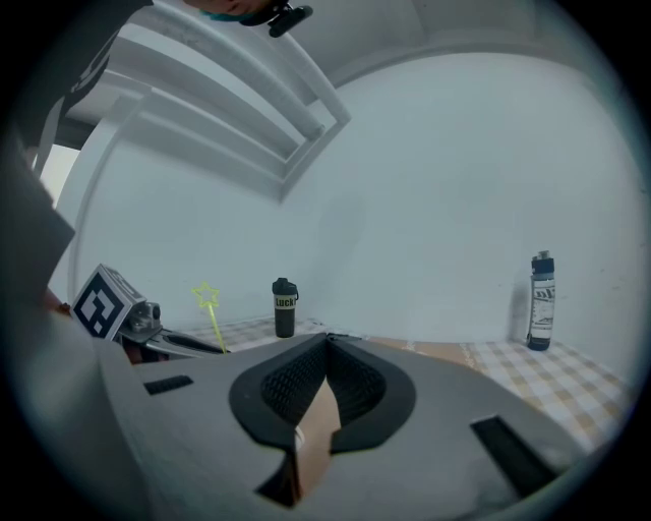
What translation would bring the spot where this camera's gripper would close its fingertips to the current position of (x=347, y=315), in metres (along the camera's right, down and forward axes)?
(0.095, 0.182, 0.497)

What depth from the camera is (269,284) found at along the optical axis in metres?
0.84

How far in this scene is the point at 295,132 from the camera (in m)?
0.85

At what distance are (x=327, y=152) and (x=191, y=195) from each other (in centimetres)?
73.8

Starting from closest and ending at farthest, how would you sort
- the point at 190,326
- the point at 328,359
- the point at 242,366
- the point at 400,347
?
the point at 242,366 < the point at 328,359 < the point at 400,347 < the point at 190,326

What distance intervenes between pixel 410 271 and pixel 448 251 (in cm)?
14.3

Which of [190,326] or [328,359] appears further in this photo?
[190,326]

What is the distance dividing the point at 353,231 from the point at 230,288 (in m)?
0.63

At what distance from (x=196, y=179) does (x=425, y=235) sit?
0.99 metres

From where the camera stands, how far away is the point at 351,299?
603 mm

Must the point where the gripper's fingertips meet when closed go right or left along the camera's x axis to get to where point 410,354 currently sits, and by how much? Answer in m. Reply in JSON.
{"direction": "right", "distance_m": 0.051}

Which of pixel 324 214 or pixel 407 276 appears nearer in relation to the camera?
pixel 407 276

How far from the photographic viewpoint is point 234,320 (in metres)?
0.65

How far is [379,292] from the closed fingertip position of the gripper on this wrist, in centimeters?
48.9

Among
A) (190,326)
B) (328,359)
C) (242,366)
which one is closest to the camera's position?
(242,366)

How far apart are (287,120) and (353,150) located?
0.49 m

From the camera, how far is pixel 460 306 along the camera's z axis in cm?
38.6

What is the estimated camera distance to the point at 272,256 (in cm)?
87.6

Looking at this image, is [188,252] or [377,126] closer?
[188,252]

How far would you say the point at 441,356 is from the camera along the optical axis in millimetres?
310

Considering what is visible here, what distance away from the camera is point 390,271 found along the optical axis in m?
0.53

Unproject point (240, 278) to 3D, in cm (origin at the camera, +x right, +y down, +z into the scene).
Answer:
(-42.8, 9.8, 71.0)

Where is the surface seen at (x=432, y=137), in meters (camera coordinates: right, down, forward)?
(0.449, -0.509, 0.466)

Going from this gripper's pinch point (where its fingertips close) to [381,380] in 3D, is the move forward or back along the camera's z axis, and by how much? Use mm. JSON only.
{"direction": "back", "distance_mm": 57}

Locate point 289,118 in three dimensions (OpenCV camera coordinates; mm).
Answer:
(-214, -824, 702)

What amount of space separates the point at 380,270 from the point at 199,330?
0.74 meters

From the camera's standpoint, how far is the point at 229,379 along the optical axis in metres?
0.04
